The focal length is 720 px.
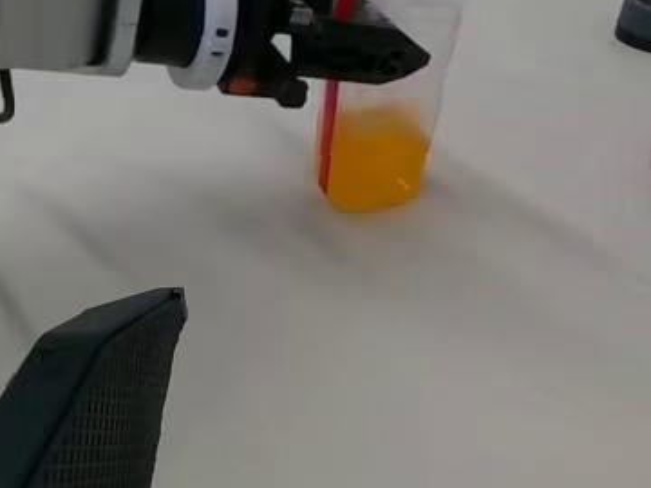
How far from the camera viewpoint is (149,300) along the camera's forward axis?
94 millimetres

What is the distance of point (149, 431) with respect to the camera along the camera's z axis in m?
0.09

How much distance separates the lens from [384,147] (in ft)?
1.23

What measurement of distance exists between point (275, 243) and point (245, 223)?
2.3 cm

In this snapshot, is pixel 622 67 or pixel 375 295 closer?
pixel 375 295

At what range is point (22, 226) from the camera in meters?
0.37

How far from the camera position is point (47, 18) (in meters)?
0.26

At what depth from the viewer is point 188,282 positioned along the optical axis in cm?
34.3

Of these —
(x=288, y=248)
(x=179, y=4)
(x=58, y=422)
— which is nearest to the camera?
(x=58, y=422)

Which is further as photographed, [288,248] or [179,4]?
[288,248]

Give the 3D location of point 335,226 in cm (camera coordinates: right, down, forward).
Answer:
(0.6, -0.9, 38.3)

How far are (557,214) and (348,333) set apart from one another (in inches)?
6.24

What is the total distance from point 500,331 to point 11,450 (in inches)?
11.45

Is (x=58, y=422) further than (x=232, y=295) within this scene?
No

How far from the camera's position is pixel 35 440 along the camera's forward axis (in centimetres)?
6.3

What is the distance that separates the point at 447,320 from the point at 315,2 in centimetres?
15.8

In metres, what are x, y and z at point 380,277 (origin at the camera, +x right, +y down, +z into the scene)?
(0.028, 0.016, 0.354)

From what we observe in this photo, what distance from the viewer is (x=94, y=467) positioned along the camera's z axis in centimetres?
7.1

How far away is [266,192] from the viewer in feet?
1.32

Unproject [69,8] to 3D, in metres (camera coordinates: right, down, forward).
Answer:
(-0.094, -0.087, 0.266)

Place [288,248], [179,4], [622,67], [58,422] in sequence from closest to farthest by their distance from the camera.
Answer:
[58,422] → [179,4] → [288,248] → [622,67]

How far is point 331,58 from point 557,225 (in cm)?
16.3

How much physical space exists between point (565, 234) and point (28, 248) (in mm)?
281
